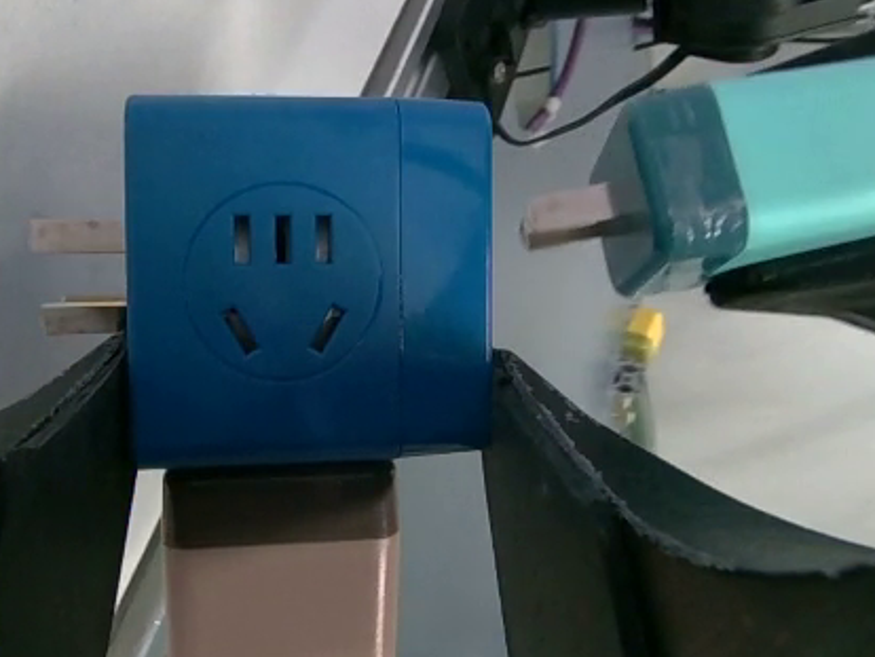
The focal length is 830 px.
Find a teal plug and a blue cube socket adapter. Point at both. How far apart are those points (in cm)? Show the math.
Teal plug: at (740, 172), depth ≈ 11.9 cm
Blue cube socket adapter: at (307, 235), depth ≈ 12.9 cm
Offset across the image ≈ 6.4 cm
Depth offset = 12.9 - 11.9 = 1.0 cm
Distance = √(offset across the image² + depth offset²) = √(6.4² + 1.0²) = 6.5 cm
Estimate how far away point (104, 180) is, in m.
0.190
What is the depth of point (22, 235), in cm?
17.0
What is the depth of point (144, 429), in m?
0.126
